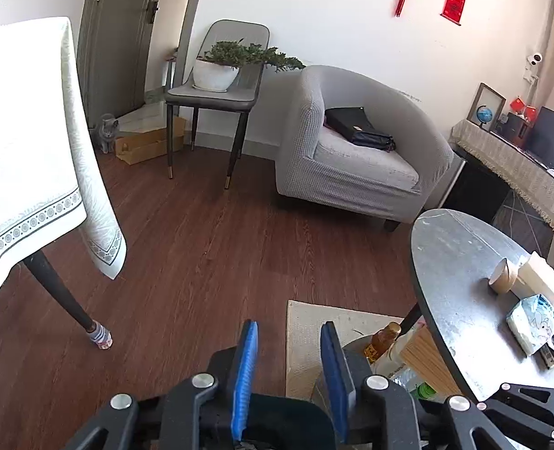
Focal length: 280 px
> When you look at this picture and think about how far things are from the camera, which would you say is nearer, the spot at pixel (x=165, y=171) or the paper cup @ (x=502, y=276)?
the paper cup @ (x=502, y=276)
> What's the depth to the round grey table @ (x=473, y=266)? [cm]
around 29.8 cm
> How far away from the viewer does the spot at pixel (x=443, y=231) sit? [cm]
around 35.2 cm
> The spot at pixel (x=257, y=84) and the armchair @ (x=357, y=161): which of them is farther from the lens?
the spot at pixel (x=257, y=84)
> Kindly provide the distance between the paper cup @ (x=502, y=276) and the spot at pixel (x=443, y=231). [cm]
around 12.1 cm
